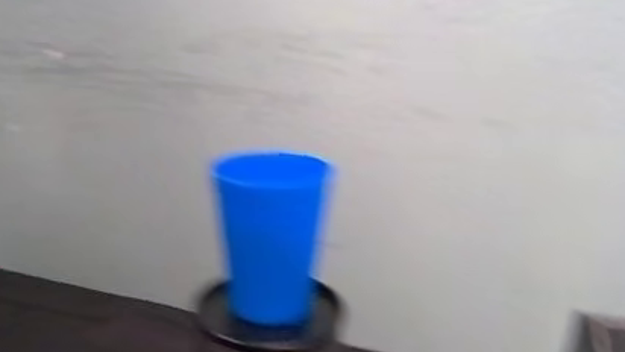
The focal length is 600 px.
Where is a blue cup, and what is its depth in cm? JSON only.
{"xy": [272, 193], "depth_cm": 28.3}
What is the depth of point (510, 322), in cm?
71.9
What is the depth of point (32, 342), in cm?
47.7
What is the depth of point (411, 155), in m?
0.696
